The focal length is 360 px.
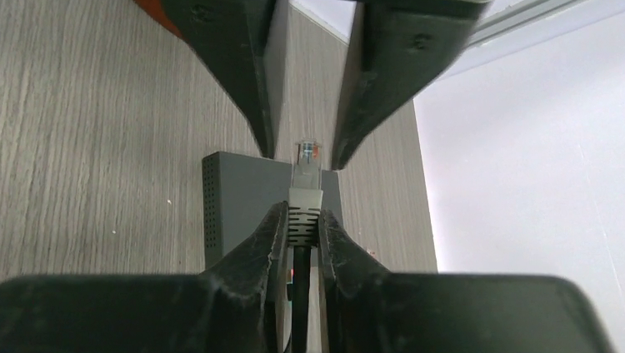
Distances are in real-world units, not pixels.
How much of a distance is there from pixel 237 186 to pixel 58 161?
0.123 metres

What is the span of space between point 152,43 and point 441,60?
271mm

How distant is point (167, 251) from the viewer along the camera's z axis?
26.5 cm

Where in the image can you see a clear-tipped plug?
(307, 191)

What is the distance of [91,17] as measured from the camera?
259mm

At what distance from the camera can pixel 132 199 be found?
25.4 cm

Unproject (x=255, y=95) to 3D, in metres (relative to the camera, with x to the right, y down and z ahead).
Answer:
(-0.018, -0.025, 0.112)

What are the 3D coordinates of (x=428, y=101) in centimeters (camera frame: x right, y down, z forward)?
(22.4, -14.6, 69.4)

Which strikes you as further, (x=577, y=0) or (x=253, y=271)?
(x=577, y=0)

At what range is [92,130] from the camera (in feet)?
0.802

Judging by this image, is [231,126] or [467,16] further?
[231,126]

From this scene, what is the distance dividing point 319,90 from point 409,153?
9.54 inches

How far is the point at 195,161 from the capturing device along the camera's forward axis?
30.1cm

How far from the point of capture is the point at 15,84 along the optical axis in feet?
0.710

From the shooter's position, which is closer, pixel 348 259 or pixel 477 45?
pixel 348 259

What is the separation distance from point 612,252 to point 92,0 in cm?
65.5

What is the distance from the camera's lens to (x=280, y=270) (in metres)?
0.087

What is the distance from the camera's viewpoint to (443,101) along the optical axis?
0.676 meters
